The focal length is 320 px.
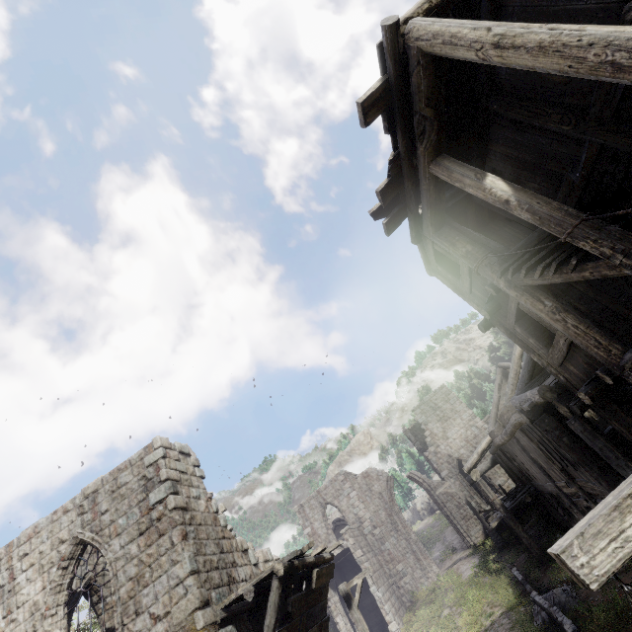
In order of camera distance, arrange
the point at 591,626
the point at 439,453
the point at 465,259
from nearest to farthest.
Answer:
the point at 465,259
the point at 591,626
the point at 439,453

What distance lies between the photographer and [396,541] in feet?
87.4

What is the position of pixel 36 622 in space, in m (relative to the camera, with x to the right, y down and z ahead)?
(-7.44, 8.15, 8.40)

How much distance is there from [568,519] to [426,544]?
96.6ft

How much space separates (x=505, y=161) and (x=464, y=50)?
14.1ft

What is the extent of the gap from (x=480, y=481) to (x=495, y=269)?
1505 cm

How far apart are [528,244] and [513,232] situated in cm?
330

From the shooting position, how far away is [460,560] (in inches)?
953

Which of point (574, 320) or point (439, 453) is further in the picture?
point (439, 453)

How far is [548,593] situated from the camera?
12.2 m

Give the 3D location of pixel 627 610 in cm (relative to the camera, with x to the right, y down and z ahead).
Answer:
(898, 850, 911)

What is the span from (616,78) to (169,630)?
12538 mm

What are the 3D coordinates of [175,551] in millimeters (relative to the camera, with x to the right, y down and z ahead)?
(-3723, 6230, 8359)

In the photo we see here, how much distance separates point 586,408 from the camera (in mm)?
7418

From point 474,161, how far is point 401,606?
29.4m

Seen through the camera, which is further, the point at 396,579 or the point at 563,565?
the point at 396,579

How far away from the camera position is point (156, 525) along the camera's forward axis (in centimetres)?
887

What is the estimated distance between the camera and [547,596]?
39.4ft

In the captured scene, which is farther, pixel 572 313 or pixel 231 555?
pixel 231 555

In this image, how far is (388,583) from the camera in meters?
24.1

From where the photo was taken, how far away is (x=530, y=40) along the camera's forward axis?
12.1 ft

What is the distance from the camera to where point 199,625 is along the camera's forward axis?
730 centimetres

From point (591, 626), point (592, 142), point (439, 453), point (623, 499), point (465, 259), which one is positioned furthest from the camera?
point (439, 453)
